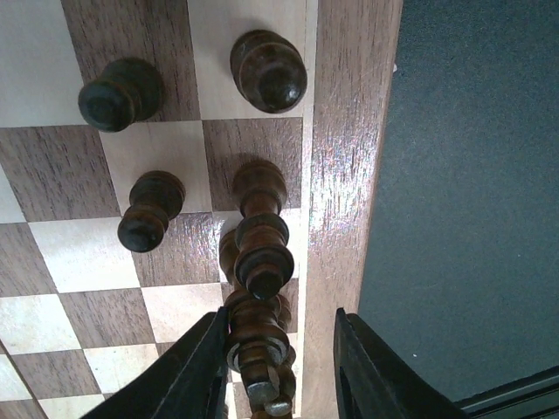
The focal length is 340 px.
Checking the board near [342, 174] against pixel [472, 186], the farther from the camera turns out to be pixel [472, 186].
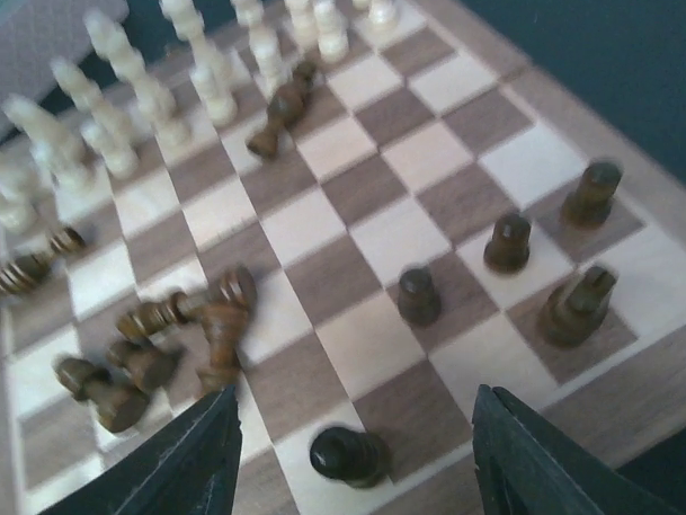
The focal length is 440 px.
Checking the dark pawn near [346, 454] against the board near [376, 237], the farther from the camera turns out to be the board.
